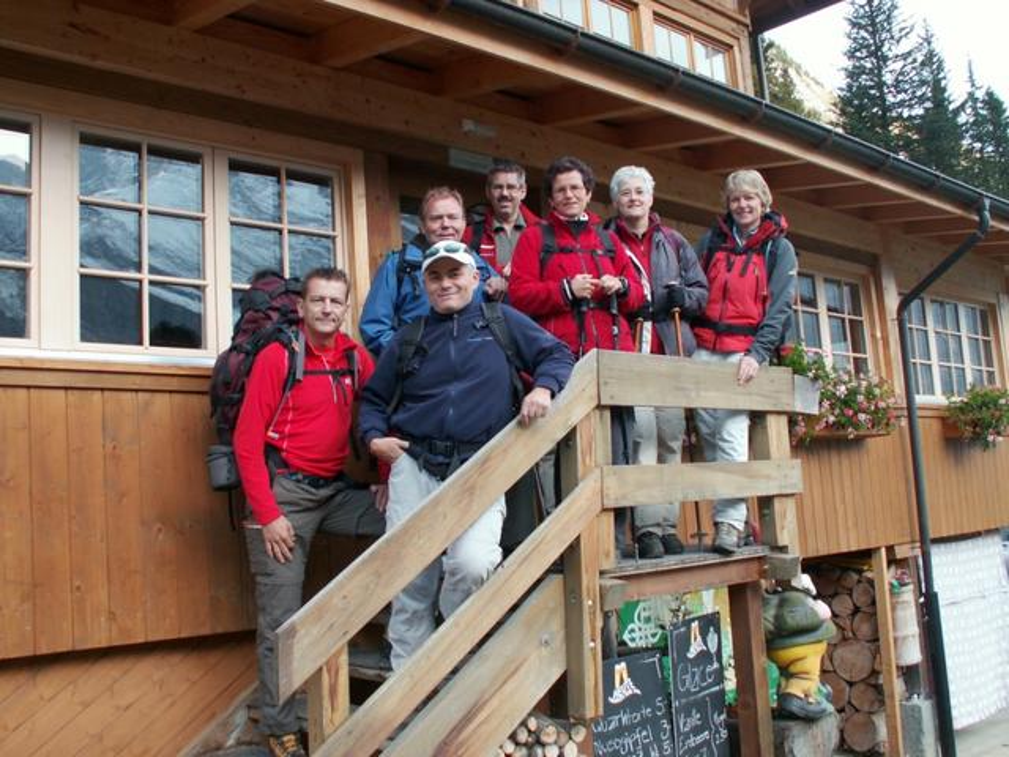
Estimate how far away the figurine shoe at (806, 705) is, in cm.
525.0
